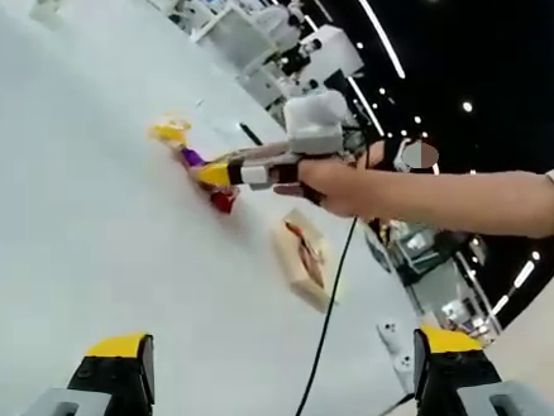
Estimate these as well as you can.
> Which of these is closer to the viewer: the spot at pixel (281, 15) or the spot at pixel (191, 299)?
The spot at pixel (191, 299).
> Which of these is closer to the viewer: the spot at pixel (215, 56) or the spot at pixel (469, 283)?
The spot at pixel (215, 56).
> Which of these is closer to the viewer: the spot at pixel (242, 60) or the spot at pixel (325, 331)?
The spot at pixel (325, 331).
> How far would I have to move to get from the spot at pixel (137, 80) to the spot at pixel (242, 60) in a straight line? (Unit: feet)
~4.8 ft.
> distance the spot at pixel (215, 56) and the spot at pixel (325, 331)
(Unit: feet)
~5.8 ft.
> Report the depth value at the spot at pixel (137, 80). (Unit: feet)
~1.2 ft.
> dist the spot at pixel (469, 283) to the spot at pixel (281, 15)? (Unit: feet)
~18.8 ft.
